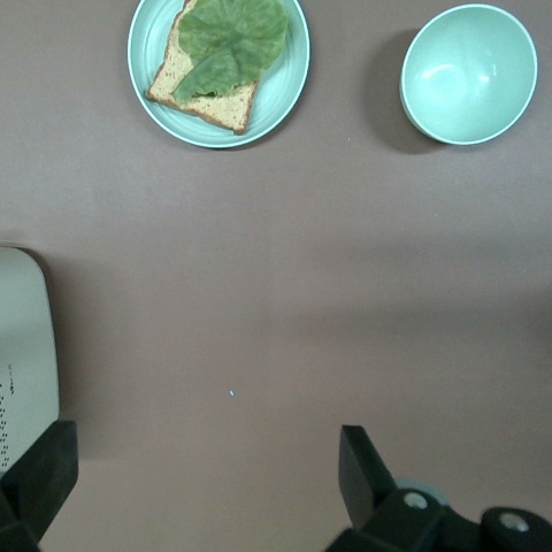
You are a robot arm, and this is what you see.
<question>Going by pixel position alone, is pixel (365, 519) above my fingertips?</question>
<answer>No.</answer>
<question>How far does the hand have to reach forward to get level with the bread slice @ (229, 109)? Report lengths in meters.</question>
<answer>Along the tool axis, the bread slice @ (229, 109) sits beyond the tool tip by 0.347 m.</answer>
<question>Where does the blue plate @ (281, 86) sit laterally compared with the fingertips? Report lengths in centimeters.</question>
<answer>The side-to-side move that centers the gripper on the blue plate @ (281, 86) is 5.9 cm right.</answer>
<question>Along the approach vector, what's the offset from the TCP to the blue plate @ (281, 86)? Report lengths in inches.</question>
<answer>The axial distance from the jaws to the blue plate @ (281, 86) is 14.0 in.</answer>
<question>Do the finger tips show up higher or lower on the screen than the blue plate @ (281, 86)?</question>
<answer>In the picture, the finger tips appear lower than the blue plate @ (281, 86).</answer>
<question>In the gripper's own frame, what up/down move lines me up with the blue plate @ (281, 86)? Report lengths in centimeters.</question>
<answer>In the gripper's own frame, the vertical correction needed to align with the blue plate @ (281, 86) is 24.9 cm up.</answer>
